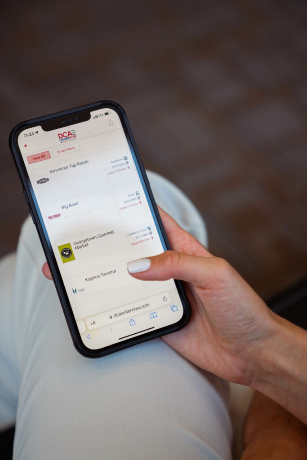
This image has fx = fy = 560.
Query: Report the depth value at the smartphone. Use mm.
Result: 327 millimeters.
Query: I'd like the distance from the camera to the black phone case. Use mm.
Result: 322 millimeters.
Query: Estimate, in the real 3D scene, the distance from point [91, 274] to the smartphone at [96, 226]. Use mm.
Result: 28 millimeters.
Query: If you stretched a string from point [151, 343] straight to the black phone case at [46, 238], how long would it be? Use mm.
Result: 85 millimeters.
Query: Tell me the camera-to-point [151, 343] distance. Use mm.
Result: 325 millimeters.
